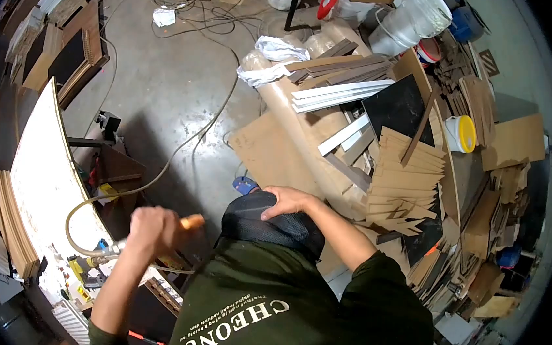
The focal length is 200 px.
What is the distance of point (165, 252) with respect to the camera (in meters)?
0.252

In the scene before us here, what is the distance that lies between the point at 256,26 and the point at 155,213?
4.681ft

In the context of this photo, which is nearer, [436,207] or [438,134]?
[438,134]

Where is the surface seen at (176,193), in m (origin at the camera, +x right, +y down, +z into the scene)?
(-0.643, 0.143, 1.189)

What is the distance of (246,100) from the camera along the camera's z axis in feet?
3.982

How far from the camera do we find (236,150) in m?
1.174

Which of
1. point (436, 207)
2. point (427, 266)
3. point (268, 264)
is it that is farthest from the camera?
point (427, 266)

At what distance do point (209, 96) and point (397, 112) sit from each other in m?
1.109

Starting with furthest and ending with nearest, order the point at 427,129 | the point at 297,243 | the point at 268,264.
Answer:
the point at 427,129, the point at 297,243, the point at 268,264

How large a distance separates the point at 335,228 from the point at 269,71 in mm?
836

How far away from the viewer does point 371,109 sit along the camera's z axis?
789mm

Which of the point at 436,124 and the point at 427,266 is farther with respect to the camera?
the point at 427,266

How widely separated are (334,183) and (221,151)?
2.350 feet

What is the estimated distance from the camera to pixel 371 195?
89.7cm

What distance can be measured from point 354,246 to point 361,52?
46.42 inches

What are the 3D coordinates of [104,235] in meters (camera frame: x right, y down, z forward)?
(-0.528, 0.205, 0.432)

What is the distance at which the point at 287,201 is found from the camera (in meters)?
0.437

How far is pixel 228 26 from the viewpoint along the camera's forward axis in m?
1.139

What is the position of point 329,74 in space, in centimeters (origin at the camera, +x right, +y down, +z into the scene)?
(26.5, -46.9, 86.7)

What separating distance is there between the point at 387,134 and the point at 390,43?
0.841 m

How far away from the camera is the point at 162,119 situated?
115.2 cm

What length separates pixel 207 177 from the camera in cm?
123.8
